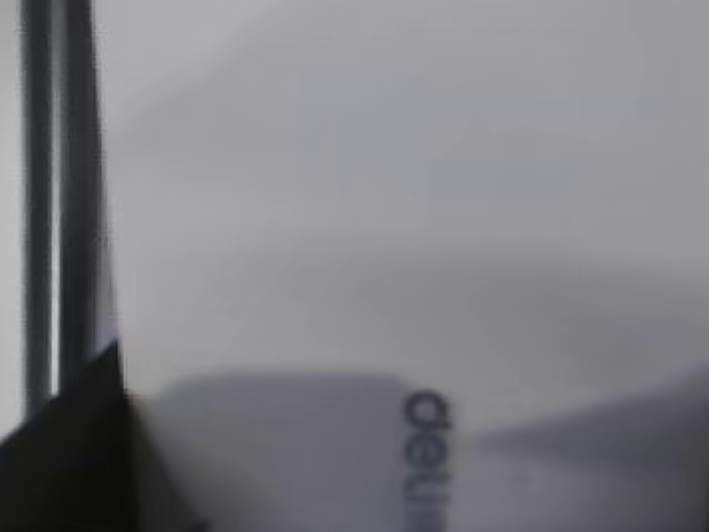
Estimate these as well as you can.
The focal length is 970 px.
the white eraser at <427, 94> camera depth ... 3.4 inches
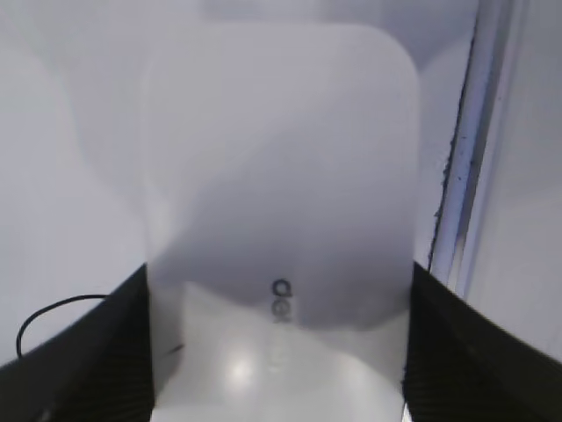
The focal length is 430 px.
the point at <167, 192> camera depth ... 3.6 inches
